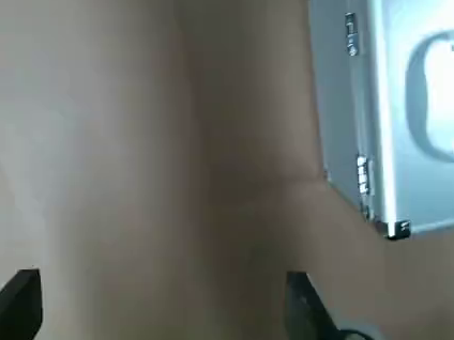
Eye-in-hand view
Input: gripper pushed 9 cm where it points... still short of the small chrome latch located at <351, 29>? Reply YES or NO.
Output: YES
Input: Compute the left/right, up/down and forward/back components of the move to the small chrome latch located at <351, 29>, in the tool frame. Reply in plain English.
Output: The hand-frame displacement from the fingertips to the small chrome latch located at <351, 29> is 14.7 cm right, 12.3 cm up and 22.4 cm forward.
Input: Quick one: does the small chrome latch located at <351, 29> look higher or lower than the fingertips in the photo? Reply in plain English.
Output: In the photo, the small chrome latch located at <351, 29> appears higher than the fingertips.
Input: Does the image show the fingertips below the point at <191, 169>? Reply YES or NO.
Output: YES.
